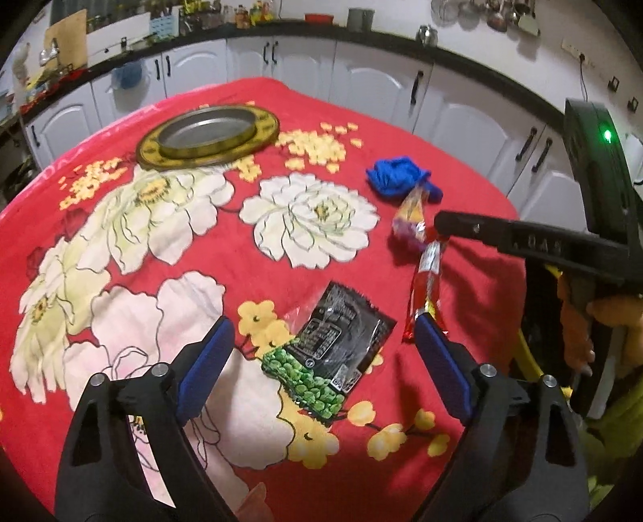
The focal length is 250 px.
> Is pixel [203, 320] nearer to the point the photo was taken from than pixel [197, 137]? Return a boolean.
true
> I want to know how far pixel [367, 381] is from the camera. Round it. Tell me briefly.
5 inches or so.
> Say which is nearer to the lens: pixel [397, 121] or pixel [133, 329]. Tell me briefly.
Closer: pixel [133, 329]
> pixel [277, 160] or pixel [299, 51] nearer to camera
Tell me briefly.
Should be pixel [277, 160].
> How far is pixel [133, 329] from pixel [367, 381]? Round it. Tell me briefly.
~6 inches
